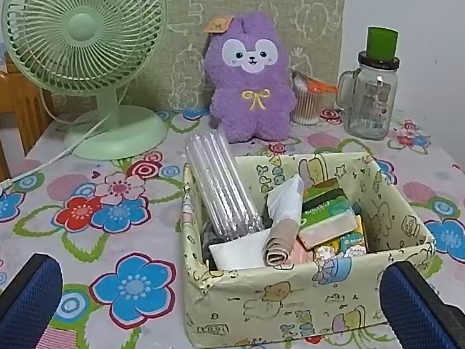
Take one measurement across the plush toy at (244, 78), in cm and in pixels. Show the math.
Physical span ≈ 12.7 cm
Edges: (213, 83), (290, 72)
Span in the image = √((290 - 213)² + (83 - 72)²) = 78 px
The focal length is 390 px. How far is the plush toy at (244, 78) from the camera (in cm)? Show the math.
Depth = focal length · physical span / span in the image = 390 · 12.7 / 78 = 63.5 cm
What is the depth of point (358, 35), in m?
0.681
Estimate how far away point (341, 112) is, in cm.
72.8
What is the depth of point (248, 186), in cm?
38.3
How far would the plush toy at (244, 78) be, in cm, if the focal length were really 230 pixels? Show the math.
Depth = focal length · physical span / span in the image = 230 · 12.7 / 78 = 37.4 cm
